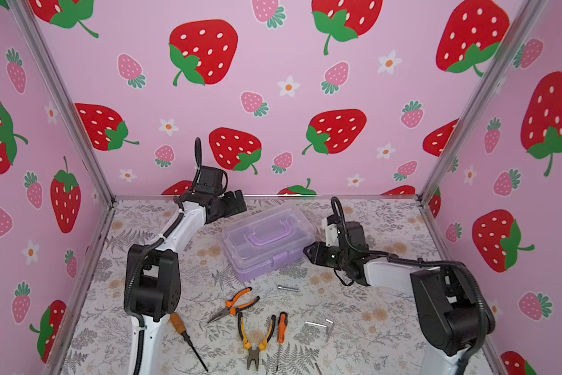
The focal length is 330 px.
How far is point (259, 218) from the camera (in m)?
1.048
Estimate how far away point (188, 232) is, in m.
0.718
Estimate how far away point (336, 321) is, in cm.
93.7
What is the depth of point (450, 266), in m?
0.563
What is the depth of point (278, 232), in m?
0.992
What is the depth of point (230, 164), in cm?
117.1
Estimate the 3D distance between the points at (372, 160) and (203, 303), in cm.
75.4
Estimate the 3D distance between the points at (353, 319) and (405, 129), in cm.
62.4
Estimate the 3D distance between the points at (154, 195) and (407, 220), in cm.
93.9
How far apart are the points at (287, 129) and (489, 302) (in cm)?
78.5
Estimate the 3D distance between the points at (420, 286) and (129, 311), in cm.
47.9
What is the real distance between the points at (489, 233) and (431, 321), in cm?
58.0
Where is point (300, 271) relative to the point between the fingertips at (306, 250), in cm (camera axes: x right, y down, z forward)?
-1.5, 6.8, 3.0
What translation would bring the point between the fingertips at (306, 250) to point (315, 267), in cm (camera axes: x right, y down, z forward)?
3.5, 5.6, 3.9
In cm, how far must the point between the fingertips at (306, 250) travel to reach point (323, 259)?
11.0
